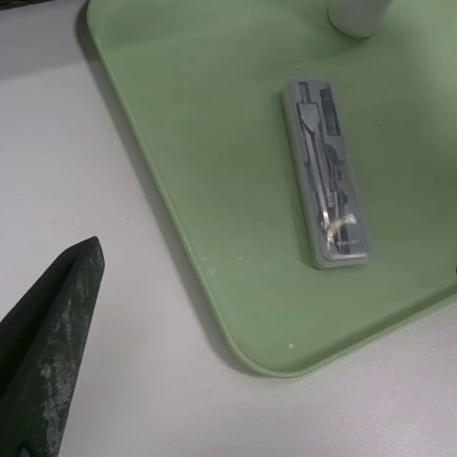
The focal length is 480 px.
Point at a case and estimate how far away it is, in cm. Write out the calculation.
Position in the image: (326, 171)
Endpoints: (297, 178), (351, 167)
Apparent size = sqrt((351 - 297)^2 + (178 - 167)^2) = 55 px
Actual size ≈ 3.5 cm
Depth = focal length * actual size / apparent size = 480 * 3.5 / 55 = 30.5 cm
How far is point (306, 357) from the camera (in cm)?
26.6
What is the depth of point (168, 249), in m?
0.269
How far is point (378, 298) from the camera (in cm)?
28.5
